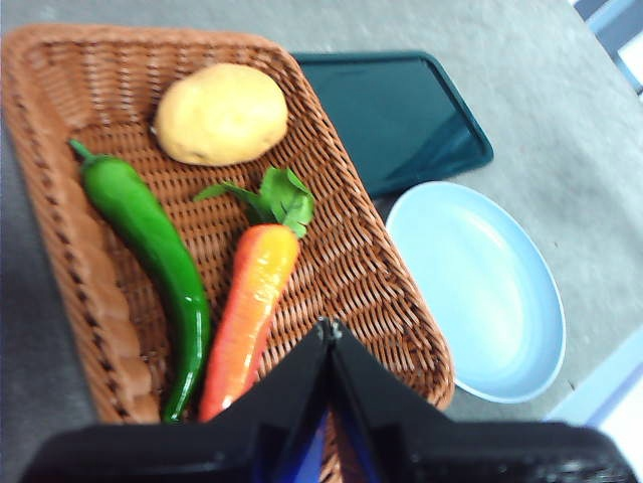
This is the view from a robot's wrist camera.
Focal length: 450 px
Q: how much further forward from the jaw tips to the carrot at (252, 307)
Measure in millimeters. Roughly is fine.
A: Approx. 121mm.
Q: tcp to the green pepper at (156, 253) along the approach axis, how far
Measure in millimeters. Roughly is fine.
A: Approx. 125mm.
Q: How far apart are the fingertips and the basket at (372, 273), in millimeters? Roughly is fine.
A: Close to 185mm.
